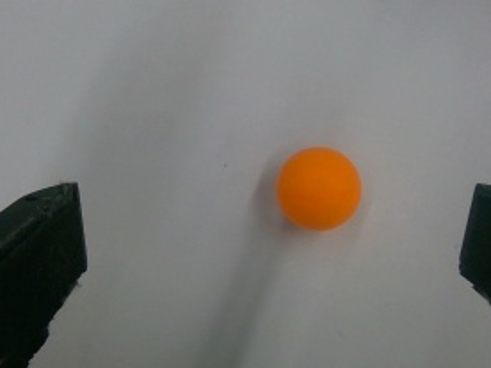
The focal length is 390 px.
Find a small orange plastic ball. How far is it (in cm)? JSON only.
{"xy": [319, 189], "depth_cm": 17.7}
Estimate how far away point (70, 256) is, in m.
0.08
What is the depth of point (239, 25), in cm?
23.7
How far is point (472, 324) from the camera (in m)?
0.19
